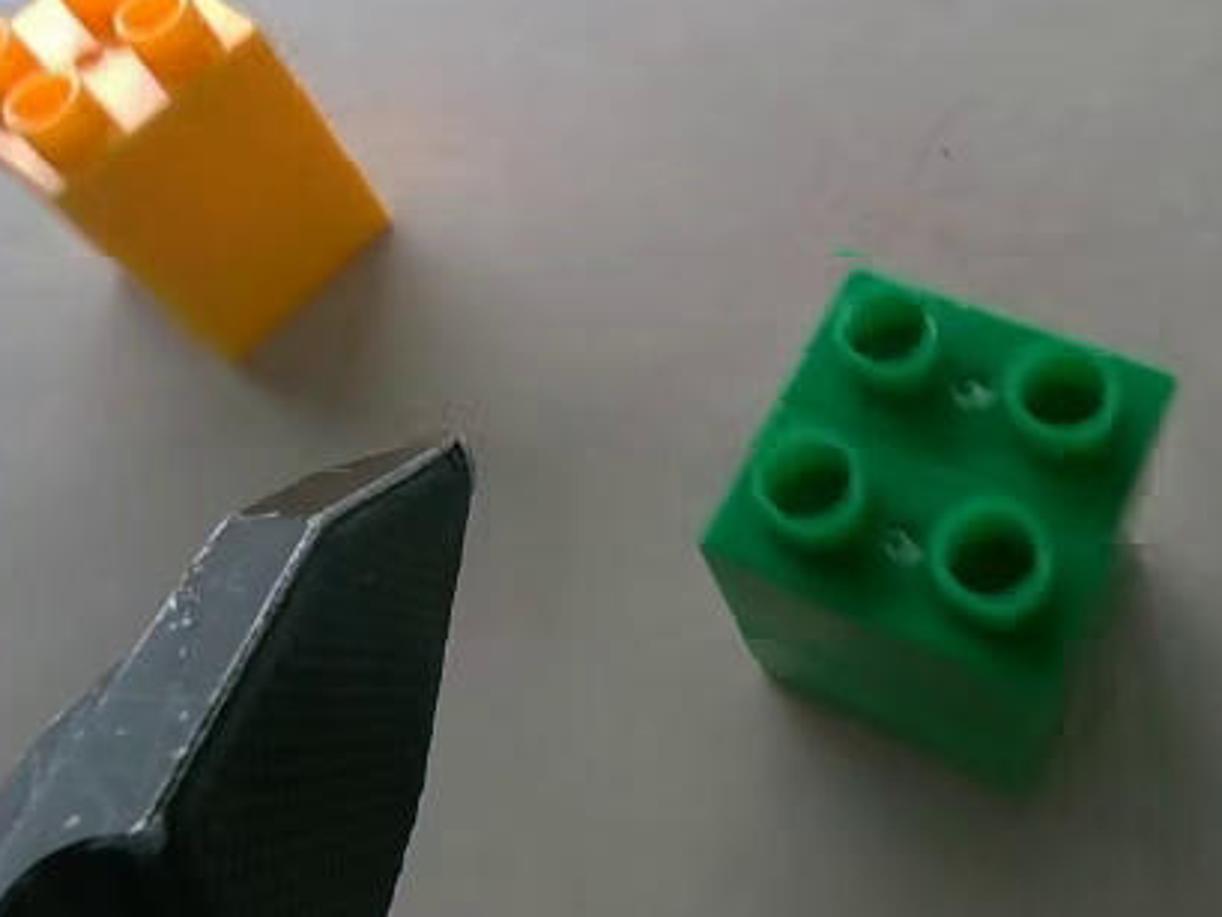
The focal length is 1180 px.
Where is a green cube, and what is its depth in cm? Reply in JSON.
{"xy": [918, 518], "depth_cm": 9.4}
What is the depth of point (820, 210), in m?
0.153
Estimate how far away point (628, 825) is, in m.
0.114
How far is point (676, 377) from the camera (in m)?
0.142
